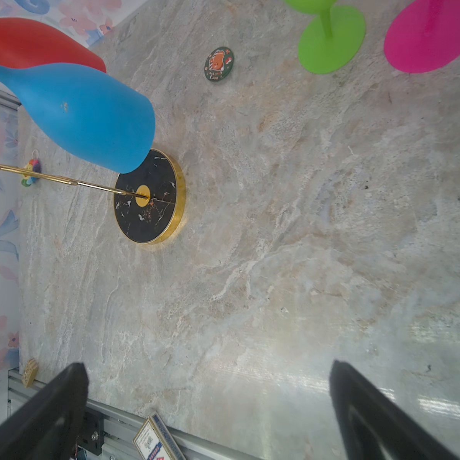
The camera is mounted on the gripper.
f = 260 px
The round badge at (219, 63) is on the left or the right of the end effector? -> Right for the round badge at (219, 63).
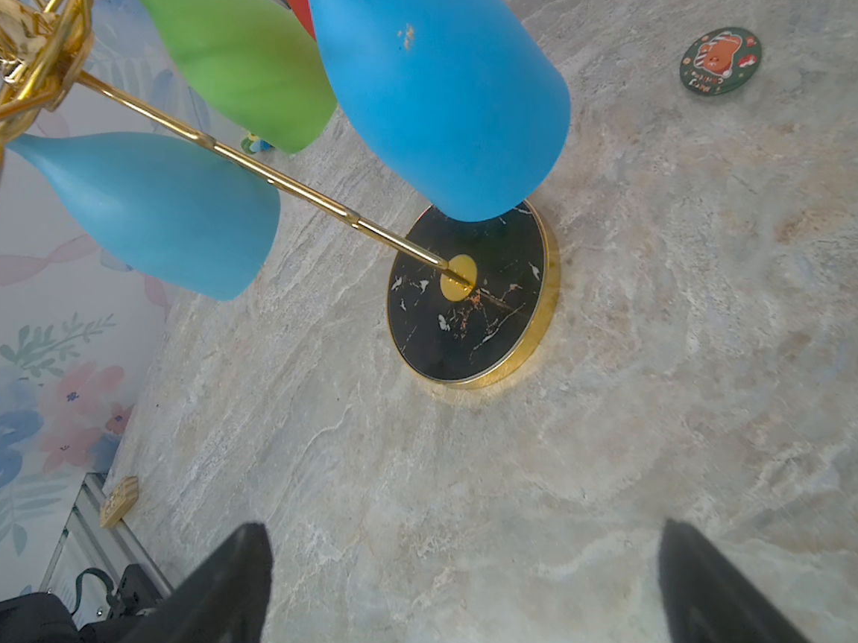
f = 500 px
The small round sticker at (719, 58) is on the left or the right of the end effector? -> Right for the small round sticker at (719, 58).
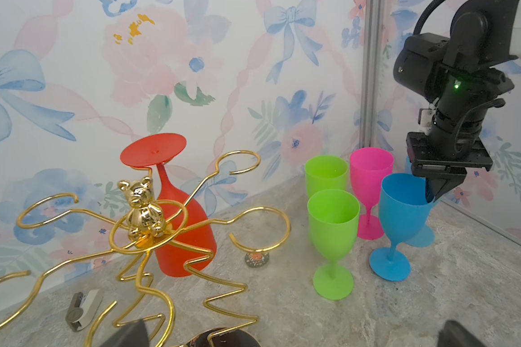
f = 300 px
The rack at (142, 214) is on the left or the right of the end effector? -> Left for the rack at (142, 214).
